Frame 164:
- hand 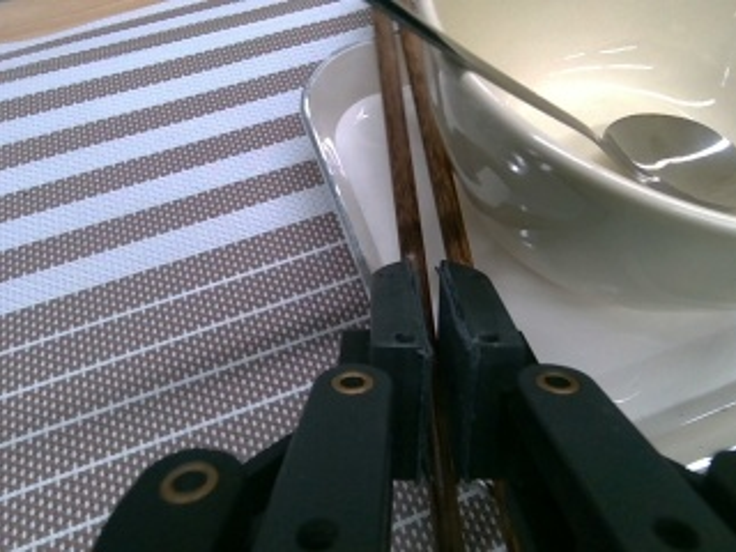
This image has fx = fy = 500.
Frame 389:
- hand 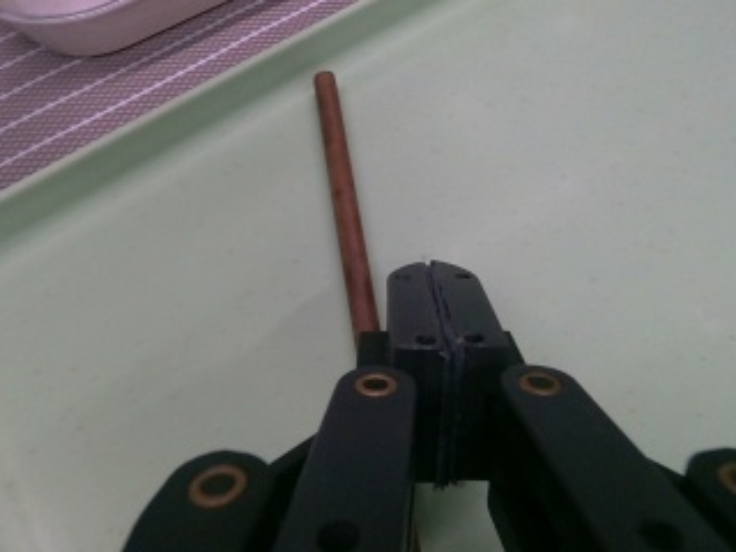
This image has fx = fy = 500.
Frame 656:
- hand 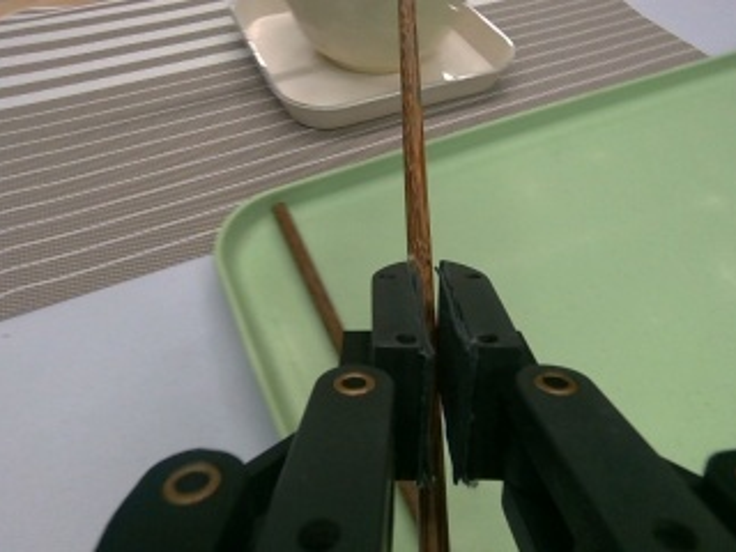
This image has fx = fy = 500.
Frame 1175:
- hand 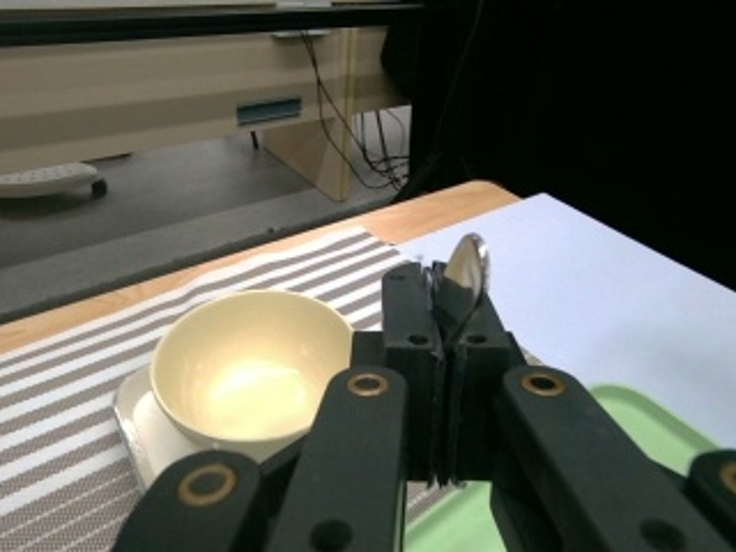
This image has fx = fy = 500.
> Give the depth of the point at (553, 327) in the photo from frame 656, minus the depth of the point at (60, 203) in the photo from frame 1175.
-1470 millimetres
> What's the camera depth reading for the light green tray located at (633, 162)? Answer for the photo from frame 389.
approx. 134 millimetres
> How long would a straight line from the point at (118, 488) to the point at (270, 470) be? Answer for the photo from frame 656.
approx. 124 millimetres
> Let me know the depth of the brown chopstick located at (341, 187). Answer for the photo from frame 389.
approx. 131 millimetres
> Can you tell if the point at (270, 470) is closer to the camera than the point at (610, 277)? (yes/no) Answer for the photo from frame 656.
yes
